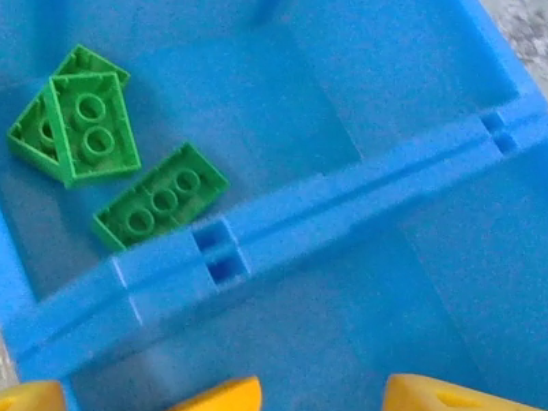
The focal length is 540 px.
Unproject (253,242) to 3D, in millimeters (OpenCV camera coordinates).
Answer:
(-7, 12, 169)

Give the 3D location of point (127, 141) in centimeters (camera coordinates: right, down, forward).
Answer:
(-6.8, -3.0, 24.3)

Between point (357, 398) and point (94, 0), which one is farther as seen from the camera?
point (357, 398)

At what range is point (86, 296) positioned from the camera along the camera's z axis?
15.5 cm

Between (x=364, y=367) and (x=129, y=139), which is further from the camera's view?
(x=364, y=367)

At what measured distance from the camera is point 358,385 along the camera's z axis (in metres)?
0.284

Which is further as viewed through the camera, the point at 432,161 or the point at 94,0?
the point at 94,0

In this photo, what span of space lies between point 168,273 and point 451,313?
0.216 m

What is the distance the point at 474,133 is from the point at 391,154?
43 millimetres

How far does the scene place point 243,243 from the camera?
168 millimetres

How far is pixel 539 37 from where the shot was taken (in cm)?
39.1

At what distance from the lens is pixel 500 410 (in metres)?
0.079

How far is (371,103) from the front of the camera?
31.3 centimetres

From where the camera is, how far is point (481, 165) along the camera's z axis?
0.218 meters

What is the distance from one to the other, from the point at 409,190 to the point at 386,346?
0.129 meters

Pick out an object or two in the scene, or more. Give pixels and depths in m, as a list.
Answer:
- blue bin [192, 272]: 0.158 m

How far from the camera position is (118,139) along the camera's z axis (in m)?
0.248

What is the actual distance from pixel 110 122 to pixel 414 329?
0.659 ft
